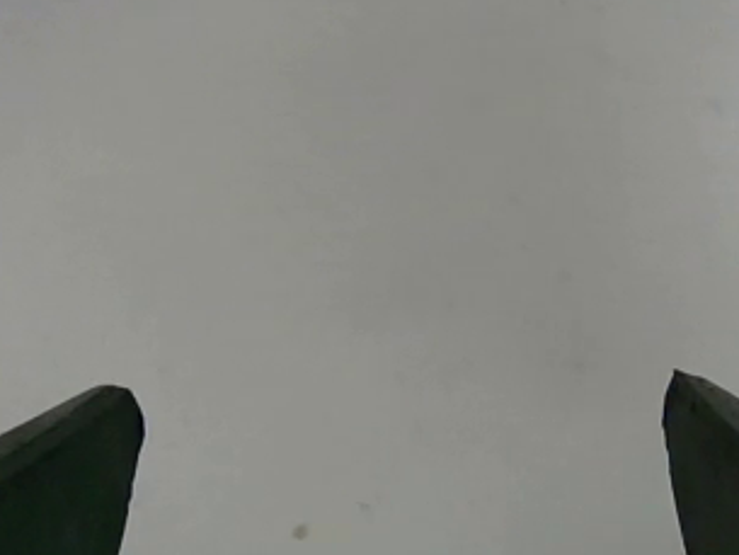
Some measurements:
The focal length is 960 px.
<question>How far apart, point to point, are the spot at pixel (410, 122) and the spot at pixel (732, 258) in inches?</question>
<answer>4.4</answer>
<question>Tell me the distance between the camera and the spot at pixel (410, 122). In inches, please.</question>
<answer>12.3</answer>
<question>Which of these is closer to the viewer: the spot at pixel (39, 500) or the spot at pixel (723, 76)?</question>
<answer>spot at pixel (39, 500)</answer>
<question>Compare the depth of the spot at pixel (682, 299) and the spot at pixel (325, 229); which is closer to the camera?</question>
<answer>spot at pixel (682, 299)</answer>
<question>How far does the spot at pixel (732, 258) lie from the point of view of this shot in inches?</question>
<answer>10.3</answer>
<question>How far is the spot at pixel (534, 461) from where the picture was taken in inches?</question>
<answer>11.0</answer>
